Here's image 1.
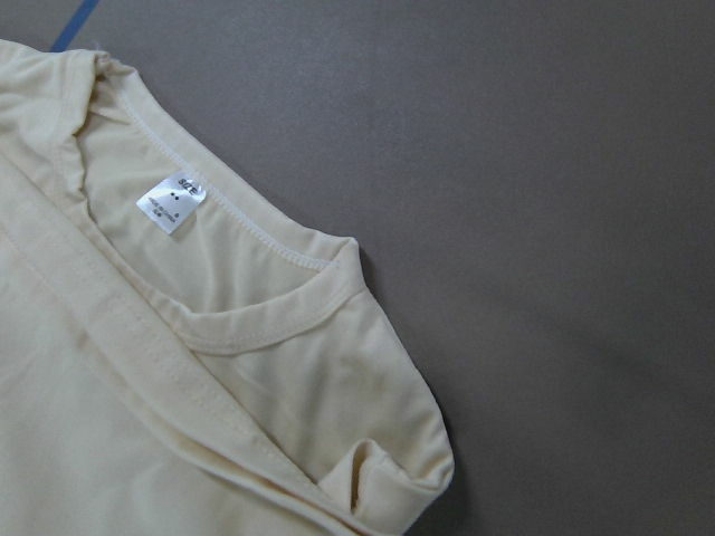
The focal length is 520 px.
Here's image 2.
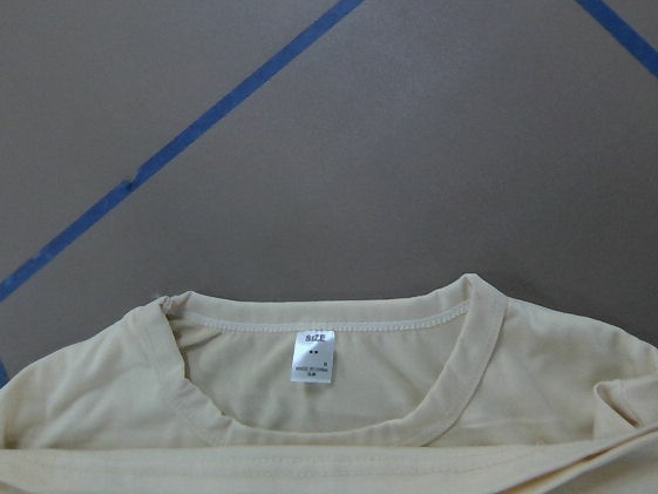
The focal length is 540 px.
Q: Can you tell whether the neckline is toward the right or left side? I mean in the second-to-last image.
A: left
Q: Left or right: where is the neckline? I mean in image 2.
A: right
